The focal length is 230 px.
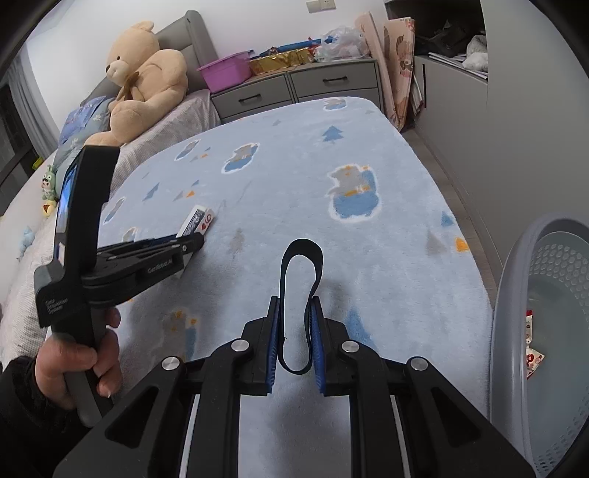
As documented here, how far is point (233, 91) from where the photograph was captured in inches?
39.47

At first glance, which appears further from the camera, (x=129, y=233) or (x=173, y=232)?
(x=129, y=233)

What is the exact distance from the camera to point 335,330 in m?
0.091

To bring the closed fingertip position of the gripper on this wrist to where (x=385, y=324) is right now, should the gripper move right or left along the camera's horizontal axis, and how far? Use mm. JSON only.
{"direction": "right", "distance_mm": 58}

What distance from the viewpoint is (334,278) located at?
16.6 cm

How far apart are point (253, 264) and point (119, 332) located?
18.1cm

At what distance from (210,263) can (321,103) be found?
413 mm

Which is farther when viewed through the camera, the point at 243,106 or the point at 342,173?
the point at 243,106

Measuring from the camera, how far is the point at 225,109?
108.1cm

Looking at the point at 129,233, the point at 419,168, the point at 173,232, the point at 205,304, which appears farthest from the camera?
the point at 129,233

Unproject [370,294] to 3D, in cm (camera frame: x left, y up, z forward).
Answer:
(-5.3, -3.4, 15.0)

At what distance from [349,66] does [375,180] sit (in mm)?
1075

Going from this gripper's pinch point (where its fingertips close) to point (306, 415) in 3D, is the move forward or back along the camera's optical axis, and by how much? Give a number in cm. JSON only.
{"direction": "back", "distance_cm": 1.9}

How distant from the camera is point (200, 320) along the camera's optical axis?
172mm

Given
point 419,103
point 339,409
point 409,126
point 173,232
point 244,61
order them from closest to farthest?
point 339,409
point 173,232
point 419,103
point 244,61
point 409,126

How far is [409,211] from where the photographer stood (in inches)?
7.29

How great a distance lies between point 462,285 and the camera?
5.14 inches

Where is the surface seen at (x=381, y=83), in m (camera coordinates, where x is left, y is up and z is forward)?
(-0.458, 0.861, 0.901)

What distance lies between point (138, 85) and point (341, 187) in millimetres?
1403

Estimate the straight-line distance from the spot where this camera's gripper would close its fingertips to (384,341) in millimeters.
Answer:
61

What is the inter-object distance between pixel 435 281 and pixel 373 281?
0.048 m

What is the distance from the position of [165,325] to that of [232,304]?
2.92 inches

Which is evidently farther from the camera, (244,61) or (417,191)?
(244,61)

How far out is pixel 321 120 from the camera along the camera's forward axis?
0.355 meters

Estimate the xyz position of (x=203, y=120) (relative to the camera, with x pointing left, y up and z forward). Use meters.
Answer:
(0.479, 0.660, 0.981)

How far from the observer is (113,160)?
104mm

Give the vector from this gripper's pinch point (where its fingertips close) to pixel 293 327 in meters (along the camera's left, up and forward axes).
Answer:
(0.002, -0.020, 0.021)
